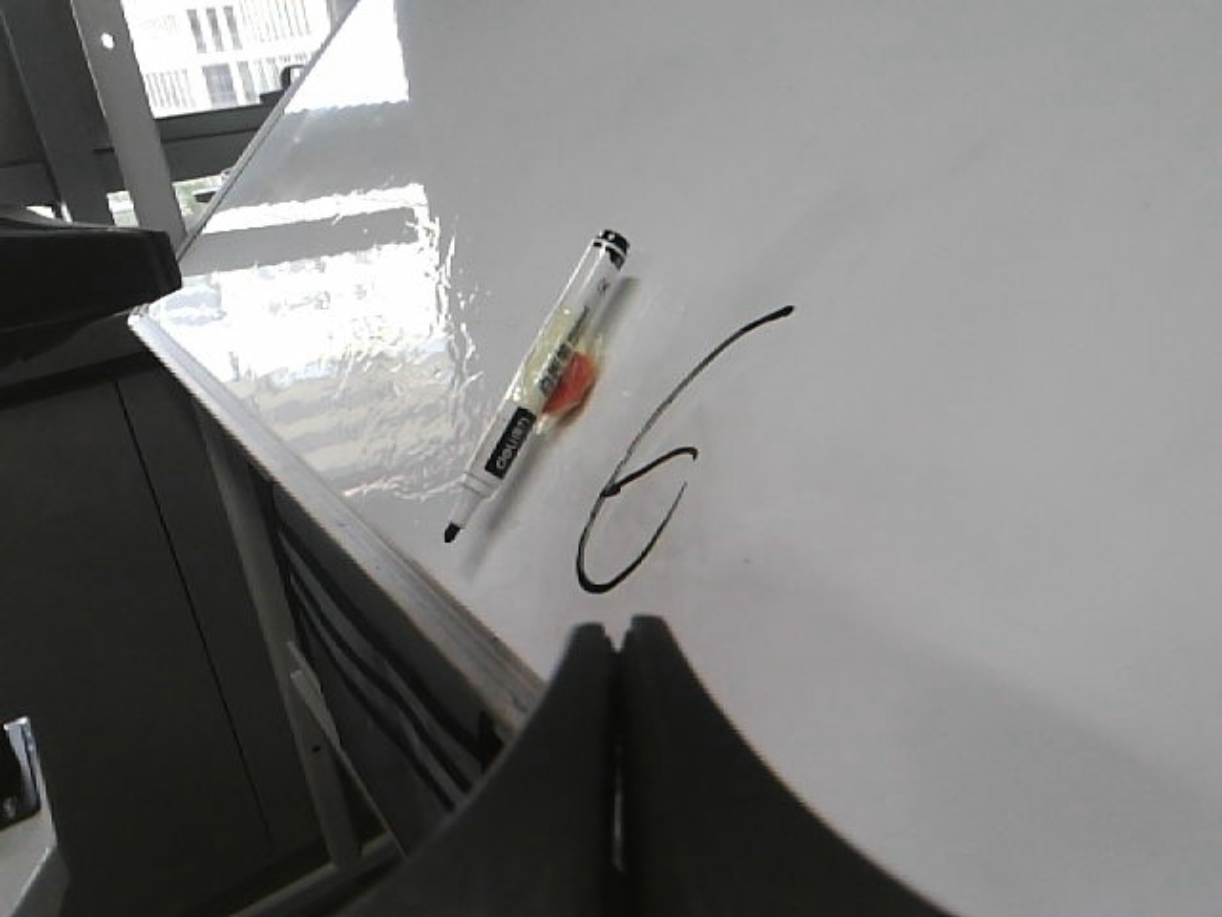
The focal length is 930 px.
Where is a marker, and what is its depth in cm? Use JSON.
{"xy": [592, 281], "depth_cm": 36.8}
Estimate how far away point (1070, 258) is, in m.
0.262
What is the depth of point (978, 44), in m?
0.325
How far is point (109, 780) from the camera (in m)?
1.094
